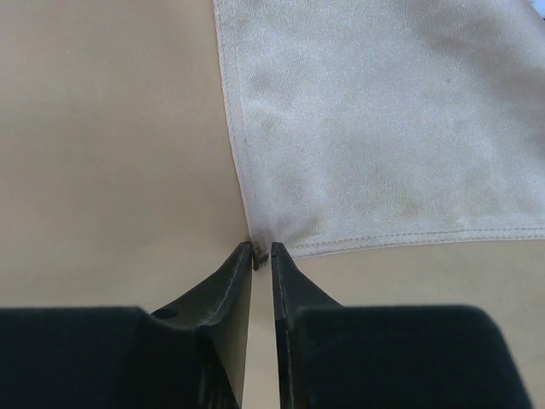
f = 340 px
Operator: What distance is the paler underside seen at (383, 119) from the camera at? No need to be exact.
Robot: about 15 cm
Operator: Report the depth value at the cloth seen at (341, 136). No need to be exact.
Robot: about 15 cm
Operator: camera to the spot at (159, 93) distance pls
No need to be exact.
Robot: about 14 cm
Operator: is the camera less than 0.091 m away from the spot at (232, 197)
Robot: nope
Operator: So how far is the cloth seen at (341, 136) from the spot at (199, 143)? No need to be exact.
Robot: about 6 cm
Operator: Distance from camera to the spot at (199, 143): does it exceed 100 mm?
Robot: yep
